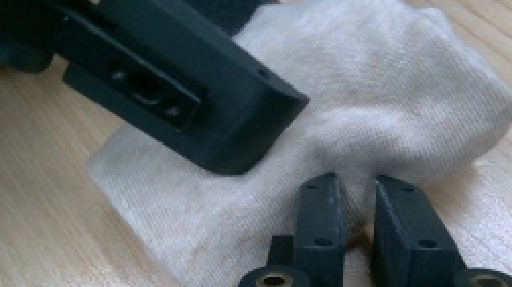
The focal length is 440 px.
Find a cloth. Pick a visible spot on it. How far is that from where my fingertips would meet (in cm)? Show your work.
Where the fingertips would meet: at (355, 225), depth: about 11.2 cm
Cloth: at (411, 108), depth: about 8.5 cm
Ahead = object depth - fingertip depth = 8.5 - 11.2 = -2.7 cm
Right of the fingertips: about 0.9 cm
Down from the fingertips: about -2.4 cm
Distance = sqrt(ahead^2 + right^2 + down^2) = sqrt((-2.7)^2 + 0.9^2 + (-2.4)^2) = 3.7 cm
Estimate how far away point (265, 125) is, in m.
0.088
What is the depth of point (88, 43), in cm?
7.0
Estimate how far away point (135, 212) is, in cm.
10.5
